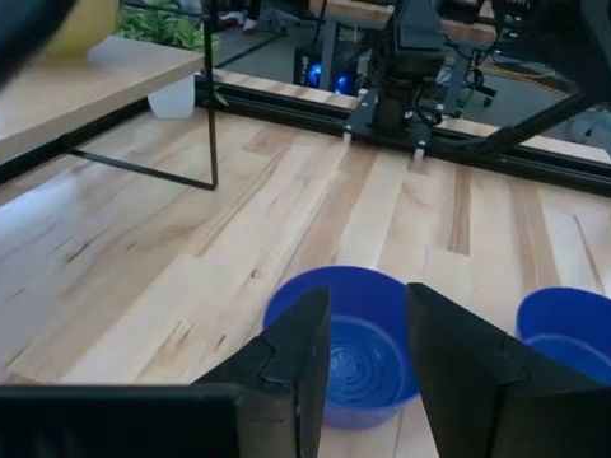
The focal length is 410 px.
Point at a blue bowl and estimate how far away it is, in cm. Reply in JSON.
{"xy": [372, 381], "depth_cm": 30.3}
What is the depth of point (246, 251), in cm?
40.7
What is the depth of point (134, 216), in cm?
43.2
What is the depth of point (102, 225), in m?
0.414
